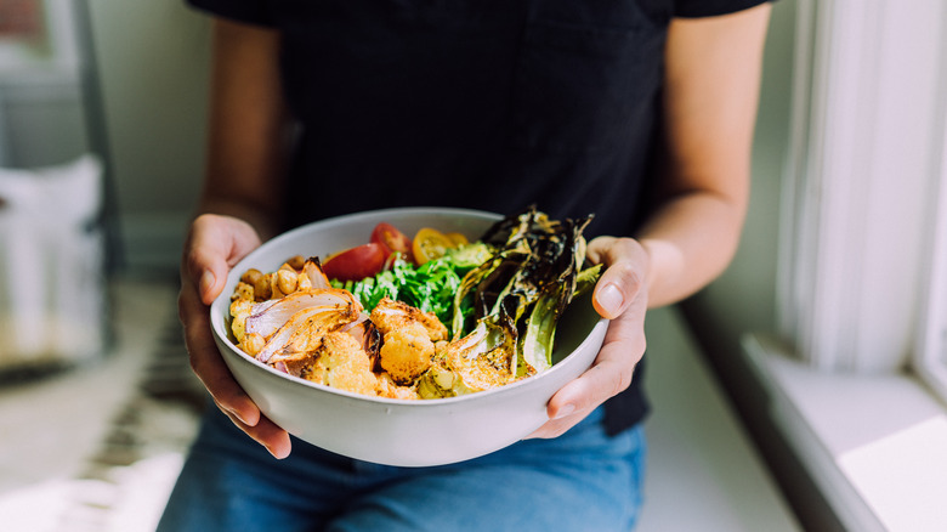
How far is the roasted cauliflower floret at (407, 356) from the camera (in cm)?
52.0
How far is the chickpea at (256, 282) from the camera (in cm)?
61.1
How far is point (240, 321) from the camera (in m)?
0.562
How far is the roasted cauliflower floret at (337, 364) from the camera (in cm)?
49.8
